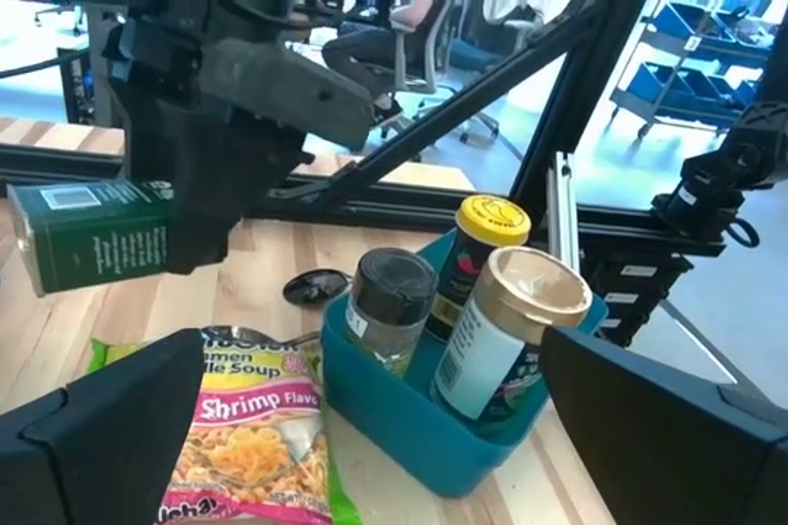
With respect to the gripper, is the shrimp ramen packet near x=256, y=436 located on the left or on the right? left
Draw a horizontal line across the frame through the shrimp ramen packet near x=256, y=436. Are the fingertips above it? yes
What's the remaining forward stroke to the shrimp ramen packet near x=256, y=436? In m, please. 0.098 meters
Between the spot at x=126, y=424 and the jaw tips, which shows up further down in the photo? the spot at x=126, y=424
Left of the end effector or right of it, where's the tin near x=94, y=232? left
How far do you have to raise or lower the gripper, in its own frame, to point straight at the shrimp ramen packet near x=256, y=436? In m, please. down: 0.106 meters
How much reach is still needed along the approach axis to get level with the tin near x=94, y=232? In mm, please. 83 millimeters
